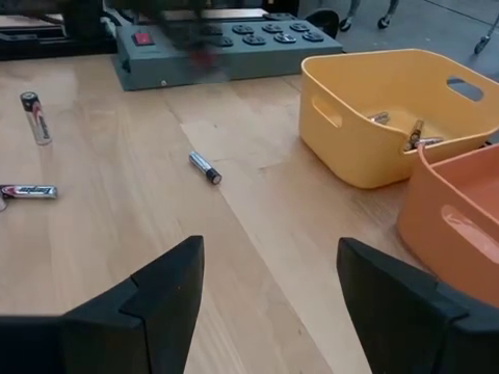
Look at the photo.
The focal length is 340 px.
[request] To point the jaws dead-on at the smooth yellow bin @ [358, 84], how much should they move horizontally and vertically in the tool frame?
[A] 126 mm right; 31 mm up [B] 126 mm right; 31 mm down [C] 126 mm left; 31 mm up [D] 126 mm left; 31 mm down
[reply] [A] 126 mm right; 31 mm up
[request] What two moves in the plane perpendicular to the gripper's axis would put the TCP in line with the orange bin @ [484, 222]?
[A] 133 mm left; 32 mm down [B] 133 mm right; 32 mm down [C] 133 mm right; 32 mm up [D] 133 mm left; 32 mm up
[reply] [B] 133 mm right; 32 mm down
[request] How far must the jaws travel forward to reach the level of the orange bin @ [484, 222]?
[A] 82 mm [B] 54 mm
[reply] [A] 82 mm
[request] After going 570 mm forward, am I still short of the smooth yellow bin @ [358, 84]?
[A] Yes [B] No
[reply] [B] No
